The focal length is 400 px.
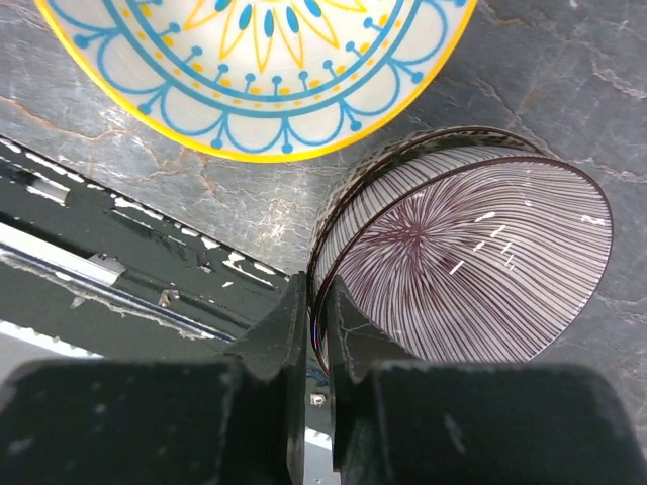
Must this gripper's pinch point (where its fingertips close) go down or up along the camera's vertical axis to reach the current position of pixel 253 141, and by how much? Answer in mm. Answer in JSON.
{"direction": "up", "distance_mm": 49}

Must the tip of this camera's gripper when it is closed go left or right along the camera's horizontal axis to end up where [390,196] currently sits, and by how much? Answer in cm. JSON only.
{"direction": "right", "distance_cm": 2.3}

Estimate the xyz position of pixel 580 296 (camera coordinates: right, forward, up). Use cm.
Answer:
(10.7, 16.3, -2.2)

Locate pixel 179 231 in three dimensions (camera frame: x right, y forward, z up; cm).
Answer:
(-7.9, 21.7, 0.7)

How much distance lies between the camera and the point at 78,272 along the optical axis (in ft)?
0.743

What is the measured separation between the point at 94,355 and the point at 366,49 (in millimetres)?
246

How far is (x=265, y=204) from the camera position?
8.35 inches

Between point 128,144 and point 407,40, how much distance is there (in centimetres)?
14.2

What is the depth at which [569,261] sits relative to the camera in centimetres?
16.3

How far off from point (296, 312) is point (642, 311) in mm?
271

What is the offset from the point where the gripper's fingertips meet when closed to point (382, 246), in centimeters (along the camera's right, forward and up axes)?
(2.9, 3.0, 1.6)

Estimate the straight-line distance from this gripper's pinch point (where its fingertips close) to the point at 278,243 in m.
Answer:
0.080

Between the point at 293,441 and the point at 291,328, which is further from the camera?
the point at 291,328

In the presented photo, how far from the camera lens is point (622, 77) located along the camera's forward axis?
7.34 inches

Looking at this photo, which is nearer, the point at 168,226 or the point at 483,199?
the point at 483,199

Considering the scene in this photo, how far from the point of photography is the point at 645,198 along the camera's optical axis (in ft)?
0.718

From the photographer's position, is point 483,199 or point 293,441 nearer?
point 293,441

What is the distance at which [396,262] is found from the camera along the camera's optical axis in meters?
0.185

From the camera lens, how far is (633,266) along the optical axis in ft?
0.793

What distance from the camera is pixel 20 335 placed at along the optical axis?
0.246 m

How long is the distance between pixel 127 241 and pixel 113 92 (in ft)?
0.416

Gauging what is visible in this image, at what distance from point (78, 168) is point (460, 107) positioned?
0.193m

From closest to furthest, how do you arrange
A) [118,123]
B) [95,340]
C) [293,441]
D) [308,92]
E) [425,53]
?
[293,441] → [425,53] → [308,92] → [118,123] → [95,340]

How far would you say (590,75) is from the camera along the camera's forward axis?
18.5 cm

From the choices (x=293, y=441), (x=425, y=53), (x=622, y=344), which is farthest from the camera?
(x=622, y=344)

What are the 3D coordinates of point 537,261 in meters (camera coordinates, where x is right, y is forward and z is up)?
(0.093, 0.171, -0.008)

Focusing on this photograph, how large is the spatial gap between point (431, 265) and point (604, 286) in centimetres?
14.2
